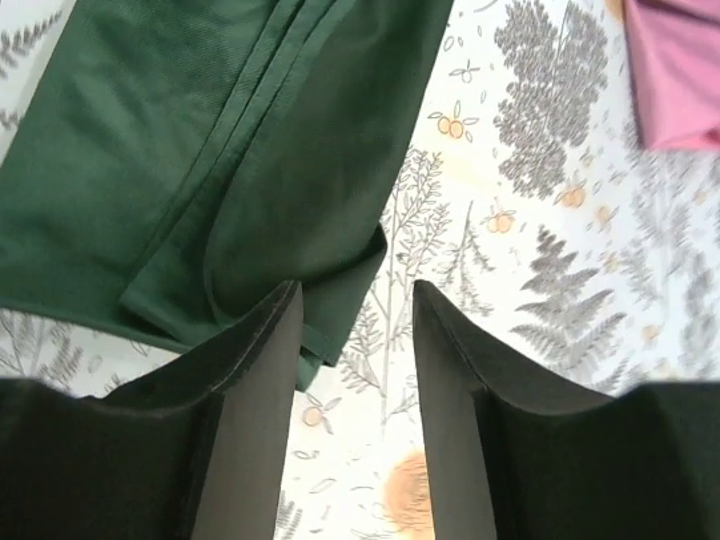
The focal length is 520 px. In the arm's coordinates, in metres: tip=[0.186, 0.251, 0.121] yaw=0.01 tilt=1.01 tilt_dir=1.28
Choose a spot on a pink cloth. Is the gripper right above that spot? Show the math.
Pink cloth: at (711, 84)
Where the gripper would land: (263, 281)
Gap right in the picture: about 0.306 m
Gap up in the picture: about 0.134 m
Picture right, in the arm's axes = (cos(yaw), sin(yaw)) = (cos(0.01), sin(0.01)) = (1.000, 0.010)
Picture up, in the arm's axes = (-sin(yaw), cos(yaw)) = (-0.010, 1.000)
Move = gap right * picture right + gap up * picture up = 0.306 * (1.000, 0.010) + 0.134 * (-0.010, 1.000) = (0.305, 0.137) m
Target = tip + move = (0.186, 0.251) + (0.305, 0.137) = (0.491, 0.388) m
Distance to move = sqrt(0.305^2 + 0.137^2) = 0.334 m
Lined up (within 0.02 m)? 0.334 >= 0.02, so no
